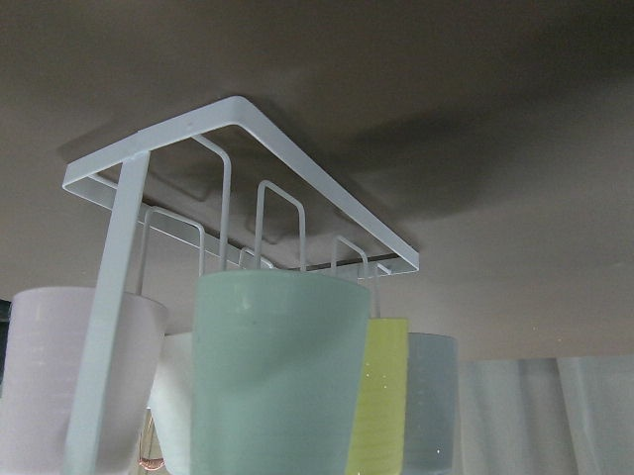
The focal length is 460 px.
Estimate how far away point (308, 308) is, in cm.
16.4
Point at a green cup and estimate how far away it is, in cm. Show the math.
Location: (280, 333)
Endpoints: (194, 371), (359, 374)
Size in the image = sqrt((359 - 194)^2 + (374 - 371)^2) = 165 px
Physical size: about 6.2 cm
Distance from the camera = focal length * physical size / size in the image = 460 * 6.2 / 165 = 17.3 cm
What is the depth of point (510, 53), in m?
0.173
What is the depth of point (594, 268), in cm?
39.3
